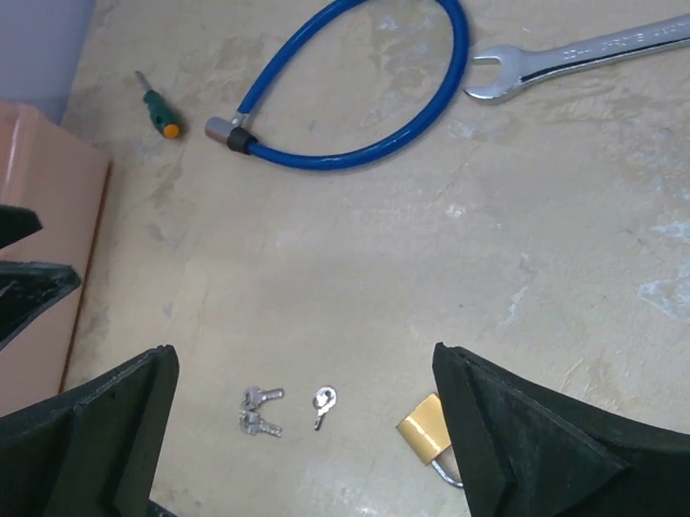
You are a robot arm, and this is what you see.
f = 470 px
the depth at point (281, 86)? Round it. 18 in
For the log: distance between point (104, 422) and point (511, 490)? Round it. 3 in
Depth check: is point (327, 79) in front of point (666, 340) from the camera's point of view? True or false? false
If you stretched a string from point (327, 79) straight to point (276, 403), how long would it be? Round it. 12 in
